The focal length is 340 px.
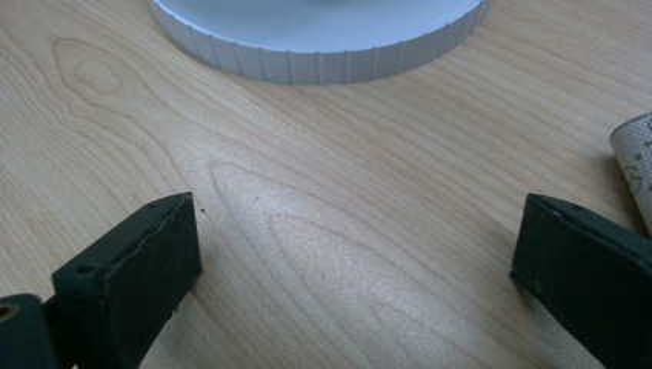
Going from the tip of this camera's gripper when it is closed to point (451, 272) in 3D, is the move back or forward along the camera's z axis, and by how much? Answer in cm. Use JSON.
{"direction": "back", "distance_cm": 1.7}

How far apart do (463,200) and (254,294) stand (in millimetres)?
70

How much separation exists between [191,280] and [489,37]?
0.14m

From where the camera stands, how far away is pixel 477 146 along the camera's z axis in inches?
4.52

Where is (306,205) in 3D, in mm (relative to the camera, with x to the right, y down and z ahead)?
(-6, 7, 106)

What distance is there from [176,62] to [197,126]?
35 millimetres

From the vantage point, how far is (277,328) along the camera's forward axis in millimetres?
89

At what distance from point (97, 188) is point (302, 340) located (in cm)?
8.2

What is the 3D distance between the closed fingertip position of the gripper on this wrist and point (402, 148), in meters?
0.03

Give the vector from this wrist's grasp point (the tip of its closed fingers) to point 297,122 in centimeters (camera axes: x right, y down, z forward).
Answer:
(-1.9, -2.9, 0.8)

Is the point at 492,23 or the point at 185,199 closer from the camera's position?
the point at 185,199

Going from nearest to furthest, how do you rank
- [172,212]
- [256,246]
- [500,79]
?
[172,212] < [256,246] < [500,79]

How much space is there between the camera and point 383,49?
11.9cm

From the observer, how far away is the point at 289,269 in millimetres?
96

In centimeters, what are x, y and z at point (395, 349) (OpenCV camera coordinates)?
(1.8, 4.3, 8.6)

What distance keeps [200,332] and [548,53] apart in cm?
16.2

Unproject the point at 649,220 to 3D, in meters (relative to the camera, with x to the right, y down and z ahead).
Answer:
(0.093, 0.010, 0.095)

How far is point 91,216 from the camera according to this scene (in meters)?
0.10

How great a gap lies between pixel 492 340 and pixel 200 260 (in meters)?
0.08

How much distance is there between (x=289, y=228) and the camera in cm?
10.2

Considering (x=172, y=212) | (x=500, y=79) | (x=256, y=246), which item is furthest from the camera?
(x=500, y=79)

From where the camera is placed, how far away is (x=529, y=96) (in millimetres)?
124

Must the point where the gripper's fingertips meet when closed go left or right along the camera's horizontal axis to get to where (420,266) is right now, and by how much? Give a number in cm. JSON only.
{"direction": "right", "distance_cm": 1.9}

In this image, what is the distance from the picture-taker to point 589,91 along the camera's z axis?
0.411 feet

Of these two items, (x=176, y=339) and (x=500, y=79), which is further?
(x=500, y=79)

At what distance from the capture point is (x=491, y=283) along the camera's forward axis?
0.308 feet

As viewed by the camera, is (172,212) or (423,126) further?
(423,126)
